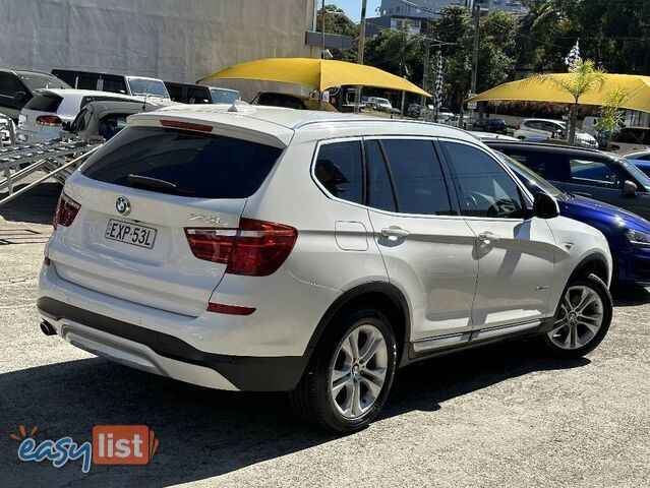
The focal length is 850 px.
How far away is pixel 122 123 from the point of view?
40.4 feet

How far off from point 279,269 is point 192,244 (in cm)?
45

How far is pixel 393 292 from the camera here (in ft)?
15.6

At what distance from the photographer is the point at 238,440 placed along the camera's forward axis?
4.62 meters

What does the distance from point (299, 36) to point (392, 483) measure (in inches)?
1283

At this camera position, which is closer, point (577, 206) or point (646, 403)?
point (646, 403)

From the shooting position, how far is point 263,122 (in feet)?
15.3

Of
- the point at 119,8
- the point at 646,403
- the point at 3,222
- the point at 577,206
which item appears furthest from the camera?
the point at 119,8

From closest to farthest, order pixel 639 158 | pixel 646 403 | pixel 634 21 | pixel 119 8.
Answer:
pixel 646 403, pixel 639 158, pixel 119 8, pixel 634 21

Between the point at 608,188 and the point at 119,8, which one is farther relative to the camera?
the point at 119,8

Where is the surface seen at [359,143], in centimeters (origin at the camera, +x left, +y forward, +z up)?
(-20, 493, 58)

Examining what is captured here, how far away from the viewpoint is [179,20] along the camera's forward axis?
104ft

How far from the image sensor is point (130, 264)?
14.3 ft

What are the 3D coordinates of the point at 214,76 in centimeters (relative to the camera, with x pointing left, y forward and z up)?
(281, 2153, 424)

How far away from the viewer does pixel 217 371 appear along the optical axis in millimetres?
4133

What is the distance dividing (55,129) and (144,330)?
34.6 ft

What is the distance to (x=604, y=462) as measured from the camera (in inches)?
187

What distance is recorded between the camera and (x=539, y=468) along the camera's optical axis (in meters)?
4.59

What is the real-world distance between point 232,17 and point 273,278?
100 ft

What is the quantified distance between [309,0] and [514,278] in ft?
103

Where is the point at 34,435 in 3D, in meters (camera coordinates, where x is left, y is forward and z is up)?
(1.51, 4.40, -0.99)

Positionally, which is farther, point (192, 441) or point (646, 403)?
point (646, 403)

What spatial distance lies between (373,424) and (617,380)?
2304mm
